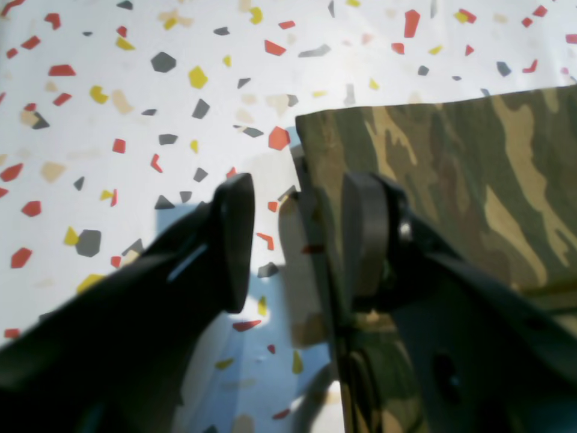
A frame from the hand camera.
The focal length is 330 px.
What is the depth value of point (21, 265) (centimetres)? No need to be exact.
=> about 17 cm
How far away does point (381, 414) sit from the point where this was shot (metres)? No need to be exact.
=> about 0.13 m
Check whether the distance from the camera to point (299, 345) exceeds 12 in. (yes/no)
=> no
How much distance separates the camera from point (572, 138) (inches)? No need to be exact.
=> about 7 in
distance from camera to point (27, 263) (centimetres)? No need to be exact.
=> about 17 cm
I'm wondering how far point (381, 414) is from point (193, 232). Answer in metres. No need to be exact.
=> about 0.11 m
